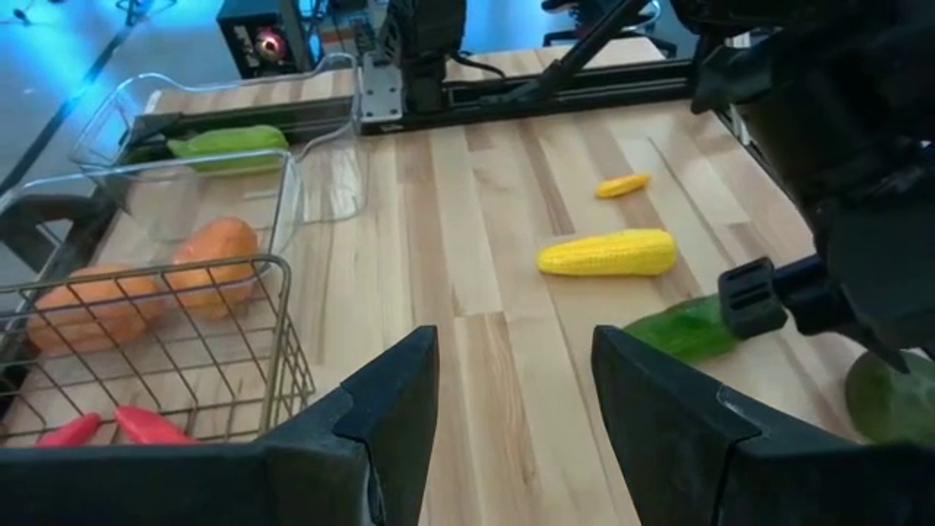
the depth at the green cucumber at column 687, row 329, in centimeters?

35.5 cm

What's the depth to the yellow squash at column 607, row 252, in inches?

16.3 in

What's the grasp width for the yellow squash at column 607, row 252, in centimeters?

3.6 cm

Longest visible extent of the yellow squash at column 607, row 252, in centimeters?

12.1 cm

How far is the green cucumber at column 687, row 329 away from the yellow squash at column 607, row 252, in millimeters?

96 mm

